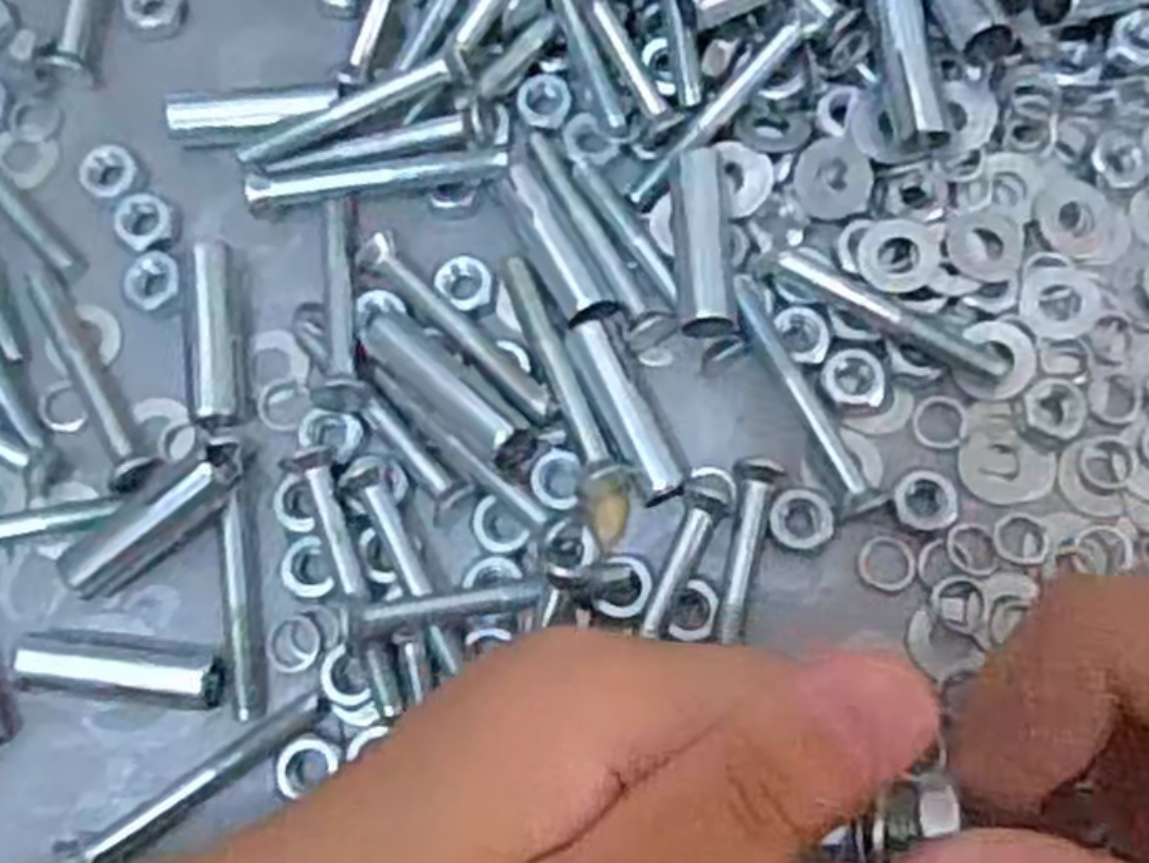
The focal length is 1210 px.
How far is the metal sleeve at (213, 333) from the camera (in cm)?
25.6
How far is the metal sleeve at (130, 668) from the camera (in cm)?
24.1
